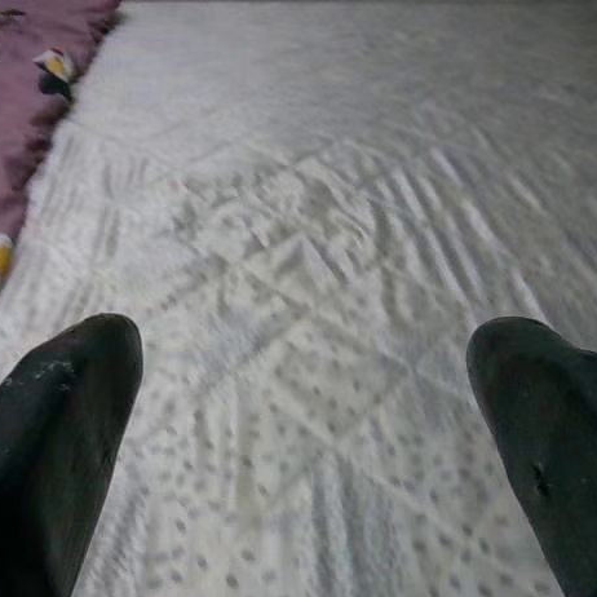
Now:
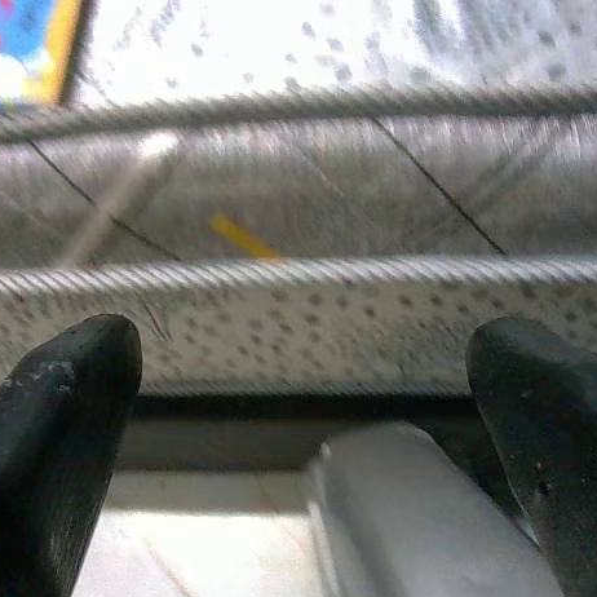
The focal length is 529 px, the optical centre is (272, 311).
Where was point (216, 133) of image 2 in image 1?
out of view
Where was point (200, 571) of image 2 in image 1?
out of view
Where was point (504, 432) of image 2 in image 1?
on the gripper
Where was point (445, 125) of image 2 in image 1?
out of view
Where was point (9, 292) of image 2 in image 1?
out of view
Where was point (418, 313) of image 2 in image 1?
out of view
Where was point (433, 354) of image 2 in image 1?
out of view
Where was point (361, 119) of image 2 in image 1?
out of view
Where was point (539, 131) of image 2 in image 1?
out of view
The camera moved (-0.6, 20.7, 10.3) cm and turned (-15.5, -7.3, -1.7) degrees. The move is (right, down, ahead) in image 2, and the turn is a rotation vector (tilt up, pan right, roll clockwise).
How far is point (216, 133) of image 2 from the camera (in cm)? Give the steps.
Same point in image 1: out of view, so can't triangulate
Depth ≈ 20.5 cm
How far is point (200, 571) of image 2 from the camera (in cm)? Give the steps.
Same point in image 1: out of view, so can't triangulate
Depth ≈ 50.0 cm
